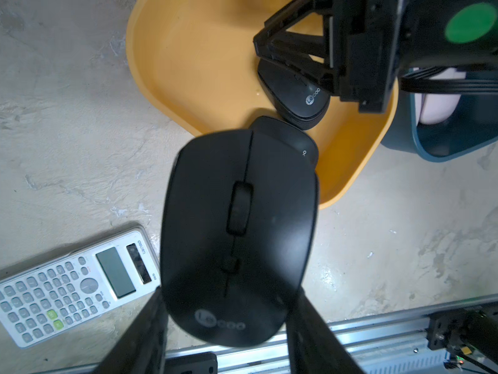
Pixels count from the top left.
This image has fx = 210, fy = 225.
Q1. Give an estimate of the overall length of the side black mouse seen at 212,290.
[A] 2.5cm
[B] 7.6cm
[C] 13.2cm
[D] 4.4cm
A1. B

